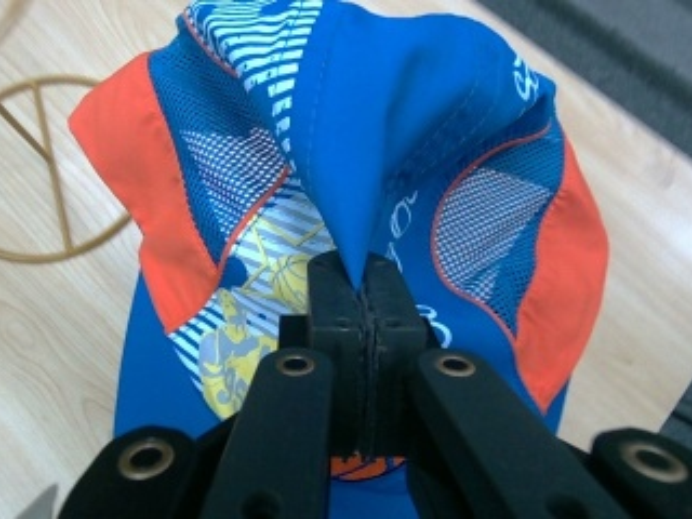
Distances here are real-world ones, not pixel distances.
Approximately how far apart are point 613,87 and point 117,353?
132.7cm

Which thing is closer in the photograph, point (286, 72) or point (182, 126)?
point (286, 72)

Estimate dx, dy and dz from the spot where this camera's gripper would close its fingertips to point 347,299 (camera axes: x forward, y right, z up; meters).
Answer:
(-0.019, 0.000, 0.001)

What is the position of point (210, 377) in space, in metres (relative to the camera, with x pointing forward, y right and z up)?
(0.140, -0.041, -0.036)

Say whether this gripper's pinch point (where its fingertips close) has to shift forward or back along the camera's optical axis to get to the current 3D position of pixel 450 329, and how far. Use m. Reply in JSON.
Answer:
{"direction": "forward", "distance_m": 0.025}

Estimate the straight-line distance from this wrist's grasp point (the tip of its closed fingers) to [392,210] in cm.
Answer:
3.8

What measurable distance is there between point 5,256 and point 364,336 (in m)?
0.34

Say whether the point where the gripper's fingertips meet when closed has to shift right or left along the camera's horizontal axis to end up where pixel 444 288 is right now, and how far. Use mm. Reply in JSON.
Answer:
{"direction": "right", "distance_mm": 30}

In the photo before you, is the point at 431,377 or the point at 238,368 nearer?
the point at 431,377

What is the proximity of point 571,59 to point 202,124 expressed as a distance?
134.0 cm

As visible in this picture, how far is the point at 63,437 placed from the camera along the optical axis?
0.941 feet

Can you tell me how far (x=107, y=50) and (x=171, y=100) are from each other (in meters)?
0.30

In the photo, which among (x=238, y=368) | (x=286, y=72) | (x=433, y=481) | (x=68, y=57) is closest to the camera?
(x=433, y=481)

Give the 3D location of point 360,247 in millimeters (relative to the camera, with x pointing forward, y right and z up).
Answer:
(105, 3, 3)

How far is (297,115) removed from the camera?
0.346 feet

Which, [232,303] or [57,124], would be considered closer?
[232,303]

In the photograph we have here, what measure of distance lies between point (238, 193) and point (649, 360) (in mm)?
347

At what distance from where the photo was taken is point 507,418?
0.06 metres

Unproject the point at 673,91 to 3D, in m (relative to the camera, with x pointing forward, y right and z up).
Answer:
(1.245, 0.819, 0.422)

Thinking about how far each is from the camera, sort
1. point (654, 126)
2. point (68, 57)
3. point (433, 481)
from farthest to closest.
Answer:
point (654, 126) → point (68, 57) → point (433, 481)

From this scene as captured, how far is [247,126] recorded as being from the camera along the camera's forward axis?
5.41 inches

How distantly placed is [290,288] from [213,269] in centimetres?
2.7

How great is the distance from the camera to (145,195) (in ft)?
0.50

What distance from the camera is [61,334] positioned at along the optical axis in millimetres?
306

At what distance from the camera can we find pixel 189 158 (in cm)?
14.5

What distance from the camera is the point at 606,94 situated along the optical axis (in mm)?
1218

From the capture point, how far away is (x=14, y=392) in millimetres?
291
